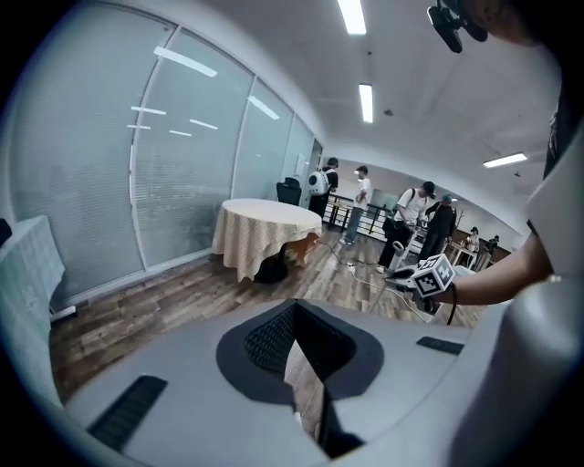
Prompt: What's the camera's distance to pixel (174, 310)? Report lengths in metres. Just the number.
Response: 0.77

Prompt: Find the distance between pixel (349, 114) and the camera. Report lengths in metres. Just the number.
Response: 3.13

Prompt: Pixel (258, 183): how much farther than pixel (311, 297)? Report lengths in metres. Just the number.
Response: 0.71

Prompt: Can you tell how far pixel (383, 131) is from the camera? Report lengths in metres. Just the number.
Response: 2.98

